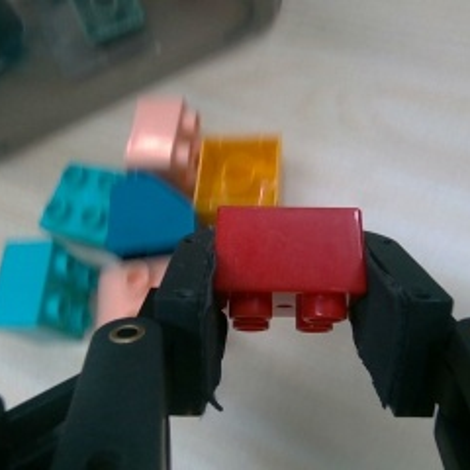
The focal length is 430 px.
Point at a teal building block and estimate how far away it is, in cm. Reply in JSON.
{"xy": [46, 286], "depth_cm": 14.5}
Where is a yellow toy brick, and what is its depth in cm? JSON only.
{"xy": [237, 173], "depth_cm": 16.6}
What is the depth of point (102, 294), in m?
0.155
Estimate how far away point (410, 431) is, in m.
0.139
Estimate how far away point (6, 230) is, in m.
0.194
